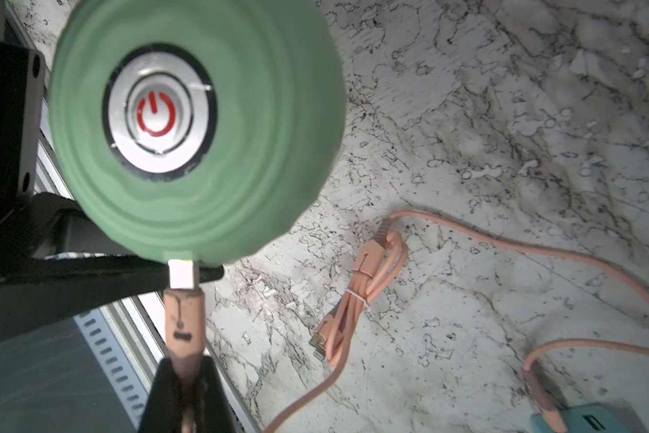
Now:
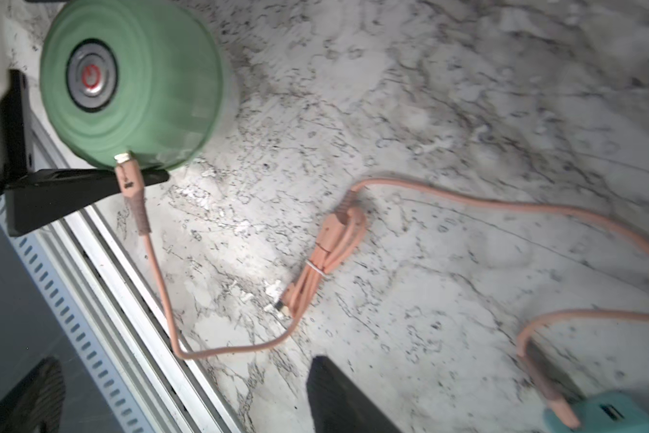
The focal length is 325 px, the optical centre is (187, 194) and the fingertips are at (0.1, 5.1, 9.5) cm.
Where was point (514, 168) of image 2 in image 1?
[553, 204]
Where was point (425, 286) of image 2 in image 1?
[448, 300]
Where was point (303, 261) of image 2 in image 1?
[333, 266]
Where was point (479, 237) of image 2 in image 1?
[507, 262]
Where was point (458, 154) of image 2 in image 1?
[504, 183]
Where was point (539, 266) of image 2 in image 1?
[555, 293]
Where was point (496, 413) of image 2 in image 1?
[489, 414]
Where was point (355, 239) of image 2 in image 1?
[395, 269]
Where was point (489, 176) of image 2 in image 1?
[528, 209]
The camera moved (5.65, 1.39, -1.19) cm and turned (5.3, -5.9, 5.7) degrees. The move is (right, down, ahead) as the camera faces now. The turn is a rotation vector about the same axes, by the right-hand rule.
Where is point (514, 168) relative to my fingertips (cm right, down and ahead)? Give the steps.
Match in image 1: (553, 204)
Lens distortion: small
Without the rotation = (553, 204) rotated by (-5.3, 5.9, -5.7) degrees = (641, 194)
Shift in x = 641 - 514 = 127 px
Pixels from centre = 641 - 187 = 454 px
Depth = (focal length * move right - pixels from centre * move ahead) / shift = (325 * 5.65 - 454 * (-1.19)) / 127 = (1836.25 - (-540.26)) / 127 = 2376.51 / 127 = 18.7 cm
Right of the camera = (x - centre x) * depth / focal length = (514 - 187) * 18.7 / 325 = 18.8 cm
Down from the camera = (y - centre y) * depth / focal length = (168 - 194) * 18.7 / 325 = -1.5 cm
From the fingertips = (right, down, depth) - fingertips = (18.8, -1.5, 18.7) - (0.1, 5.1, 9.5) = (18.7, -6.6, 9.2) cm
Is that point where the fingertips would close? no
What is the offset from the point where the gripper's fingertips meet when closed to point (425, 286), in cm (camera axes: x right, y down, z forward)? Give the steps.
Match in image 1: (448, 300)
Lens distortion: small
Without the rotation = (448, 300) rotated by (-5.3, 5.9, -5.7) degrees = (531, 315)
Shift in x = 531 - 425 = 106 px
Pixels from centre = 531 - 187 = 344 px
Depth = (focal length * move right - pixels from centre * move ahead) / shift = (325 * 5.65 - 344 * (-1.19)) / 106 = (1836.25 - (-409.36)) / 106 = 2245.61 / 106 = 21.2 cm
Right of the camera ~ 15.6 cm
Down from the camera ~ 5.7 cm
From the fingertips = (right, down, depth) - fingertips = (15.6, 5.7, 21.2) - (0.1, 5.1, 9.5) = (15.5, 0.6, 11.7) cm
Is that point where the fingertips would close? no
